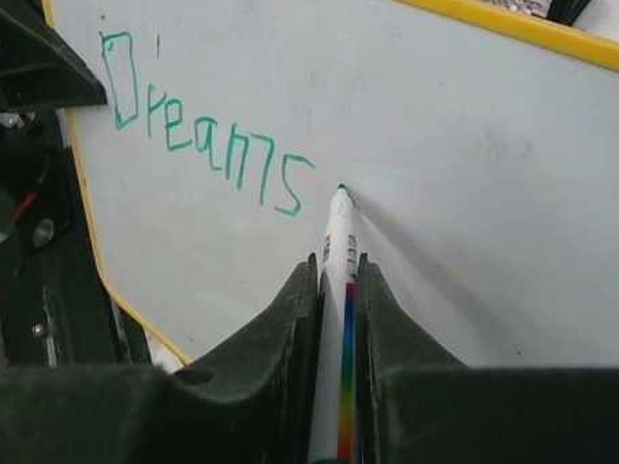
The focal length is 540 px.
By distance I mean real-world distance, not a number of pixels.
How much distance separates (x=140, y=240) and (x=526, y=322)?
251mm

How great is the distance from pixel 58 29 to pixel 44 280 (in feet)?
1.05

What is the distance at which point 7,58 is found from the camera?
0.33m

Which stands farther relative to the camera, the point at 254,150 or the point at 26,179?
the point at 26,179

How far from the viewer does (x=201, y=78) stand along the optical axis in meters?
0.24

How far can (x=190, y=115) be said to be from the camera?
0.25 meters

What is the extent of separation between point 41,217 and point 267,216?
0.43m

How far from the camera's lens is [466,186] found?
0.17 m

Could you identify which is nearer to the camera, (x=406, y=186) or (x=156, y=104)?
(x=406, y=186)

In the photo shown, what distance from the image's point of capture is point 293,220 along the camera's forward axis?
0.764 ft

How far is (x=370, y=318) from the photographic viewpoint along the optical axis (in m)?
0.10

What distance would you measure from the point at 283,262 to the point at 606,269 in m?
0.14

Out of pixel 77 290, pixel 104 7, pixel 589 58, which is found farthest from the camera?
pixel 77 290

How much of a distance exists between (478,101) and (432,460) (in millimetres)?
134

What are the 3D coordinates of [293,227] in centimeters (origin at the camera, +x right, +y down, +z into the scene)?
(-0.7, -0.2, 23.5)

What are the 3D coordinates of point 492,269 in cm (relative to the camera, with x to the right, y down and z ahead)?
(6.0, 1.2, 17.2)

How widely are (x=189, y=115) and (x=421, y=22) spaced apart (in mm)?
135

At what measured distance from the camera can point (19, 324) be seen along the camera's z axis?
1.810 ft

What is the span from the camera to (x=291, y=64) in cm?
19.6

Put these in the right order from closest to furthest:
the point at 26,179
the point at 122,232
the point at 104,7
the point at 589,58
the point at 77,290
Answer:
the point at 589,58
the point at 104,7
the point at 122,232
the point at 77,290
the point at 26,179

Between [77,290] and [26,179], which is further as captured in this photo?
[26,179]

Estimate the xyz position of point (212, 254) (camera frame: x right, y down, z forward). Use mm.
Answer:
(-51, 12, 293)

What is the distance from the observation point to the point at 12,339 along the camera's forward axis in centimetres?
55.0
